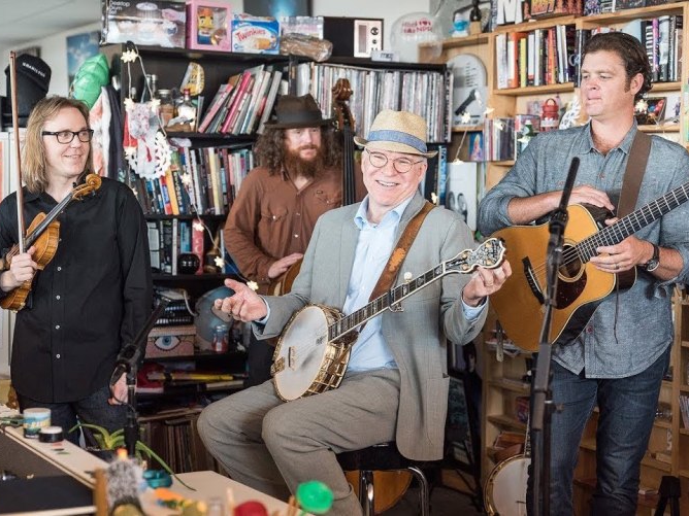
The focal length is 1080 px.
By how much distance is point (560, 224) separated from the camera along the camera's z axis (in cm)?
243

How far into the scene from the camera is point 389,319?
10.6 ft

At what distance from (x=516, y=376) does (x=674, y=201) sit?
2.25m

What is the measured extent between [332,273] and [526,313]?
62 centimetres

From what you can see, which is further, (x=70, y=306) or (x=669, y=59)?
(x=669, y=59)

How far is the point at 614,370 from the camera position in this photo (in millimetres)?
3108

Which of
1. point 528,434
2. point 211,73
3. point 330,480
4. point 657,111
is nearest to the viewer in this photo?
point 330,480

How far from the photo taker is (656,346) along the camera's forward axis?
3132 millimetres

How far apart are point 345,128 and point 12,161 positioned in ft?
4.90

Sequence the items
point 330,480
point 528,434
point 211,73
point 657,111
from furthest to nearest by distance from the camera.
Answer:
point 211,73
point 657,111
point 528,434
point 330,480

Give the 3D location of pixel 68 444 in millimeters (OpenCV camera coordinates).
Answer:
(-598, 405, 2340)

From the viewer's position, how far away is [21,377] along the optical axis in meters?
3.33

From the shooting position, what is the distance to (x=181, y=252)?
5.00 m

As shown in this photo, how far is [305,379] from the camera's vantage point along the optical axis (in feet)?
10.6

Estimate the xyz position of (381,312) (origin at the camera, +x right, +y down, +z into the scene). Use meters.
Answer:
(0.10, 0.16, 3.09)

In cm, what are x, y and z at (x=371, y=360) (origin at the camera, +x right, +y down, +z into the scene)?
(8, 31, 329)

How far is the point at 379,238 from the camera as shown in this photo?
3403 millimetres

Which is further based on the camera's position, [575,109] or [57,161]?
[575,109]

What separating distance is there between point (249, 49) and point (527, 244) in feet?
7.12

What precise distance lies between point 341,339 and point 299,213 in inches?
56.4

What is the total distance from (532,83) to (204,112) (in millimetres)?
1521

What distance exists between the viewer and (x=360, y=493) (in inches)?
132

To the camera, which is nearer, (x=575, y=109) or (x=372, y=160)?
(x=372, y=160)
